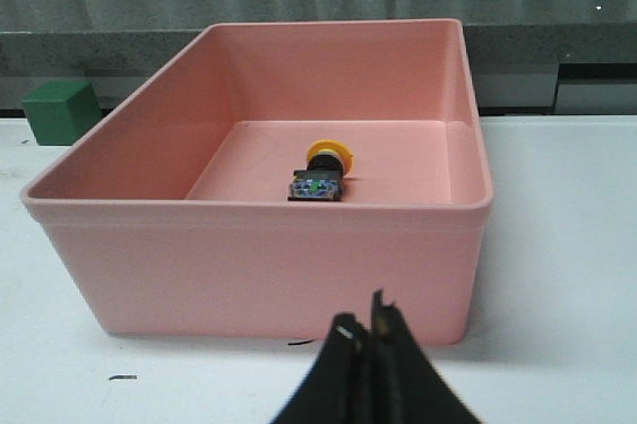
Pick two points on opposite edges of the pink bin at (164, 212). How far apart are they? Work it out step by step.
Physical span ≈ 24.0 cm
Edges: (33, 181), (490, 181)
Apparent span = 490 - 33 = 457 px
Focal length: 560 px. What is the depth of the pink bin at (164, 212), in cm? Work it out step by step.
Depth = focal length * physical span / apparent span = 560 * 24.0 / 457 = 29.4 cm
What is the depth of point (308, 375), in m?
0.09
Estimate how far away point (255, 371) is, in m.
0.31
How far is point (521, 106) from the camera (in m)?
0.58
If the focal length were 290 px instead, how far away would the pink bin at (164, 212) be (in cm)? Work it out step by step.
Depth = focal length * physical span / apparent span = 290 * 24.0 / 457 = 15.2 cm
